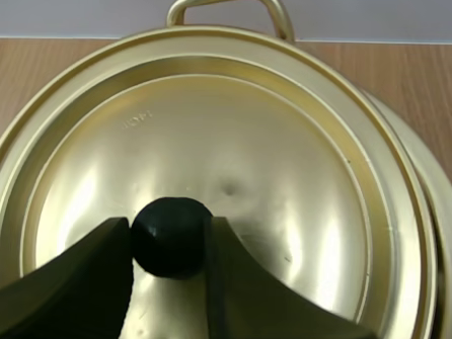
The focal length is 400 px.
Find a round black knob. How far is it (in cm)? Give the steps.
Location: (167, 230)
Edges: (162, 277), (175, 198)
Apparent size = sqrt((175 - 162)**2 + (277 - 198)**2) = 80 px
Physical size ~ 2.5 cm
Depth = focal length * physical size / apparent size = 400 * 2.5 / 80 = 12.5 cm
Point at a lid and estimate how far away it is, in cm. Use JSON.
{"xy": [221, 116], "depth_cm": 15.5}
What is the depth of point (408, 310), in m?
0.124
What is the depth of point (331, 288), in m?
0.131
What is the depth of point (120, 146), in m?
0.158
